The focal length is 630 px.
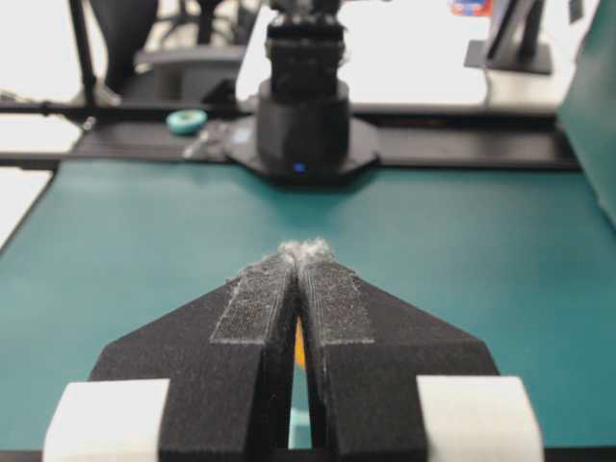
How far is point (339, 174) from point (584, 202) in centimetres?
30.8

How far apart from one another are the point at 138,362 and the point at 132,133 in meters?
0.871

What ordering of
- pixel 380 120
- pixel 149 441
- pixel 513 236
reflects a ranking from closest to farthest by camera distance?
pixel 149 441, pixel 513 236, pixel 380 120

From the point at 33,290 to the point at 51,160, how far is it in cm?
28.6

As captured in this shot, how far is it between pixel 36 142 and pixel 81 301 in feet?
1.312

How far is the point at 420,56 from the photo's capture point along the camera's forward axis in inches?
55.90

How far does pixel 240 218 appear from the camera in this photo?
72.3 cm

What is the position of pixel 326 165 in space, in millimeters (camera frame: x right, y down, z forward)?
(28, -94, 784)

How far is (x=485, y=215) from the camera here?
74.4 centimetres

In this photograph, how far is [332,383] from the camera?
0.083 metres

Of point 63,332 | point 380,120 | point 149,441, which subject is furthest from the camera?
point 380,120

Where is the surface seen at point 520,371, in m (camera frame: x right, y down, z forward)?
(0.179, 0.109, 0.519)

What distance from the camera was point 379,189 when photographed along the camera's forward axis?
79.5 cm

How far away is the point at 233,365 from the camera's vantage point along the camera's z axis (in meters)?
0.084

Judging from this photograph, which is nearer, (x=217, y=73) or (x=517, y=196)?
(x=517, y=196)

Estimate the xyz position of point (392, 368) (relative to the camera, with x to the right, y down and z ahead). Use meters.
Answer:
(0.011, 0.017, 0.082)

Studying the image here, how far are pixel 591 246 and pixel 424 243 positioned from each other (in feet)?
0.603

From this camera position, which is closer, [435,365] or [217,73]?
[435,365]

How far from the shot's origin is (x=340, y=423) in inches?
3.10

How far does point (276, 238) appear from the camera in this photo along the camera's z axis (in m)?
0.687

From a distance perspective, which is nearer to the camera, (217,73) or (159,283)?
(159,283)

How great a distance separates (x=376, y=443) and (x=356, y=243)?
609 mm

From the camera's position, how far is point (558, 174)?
845mm
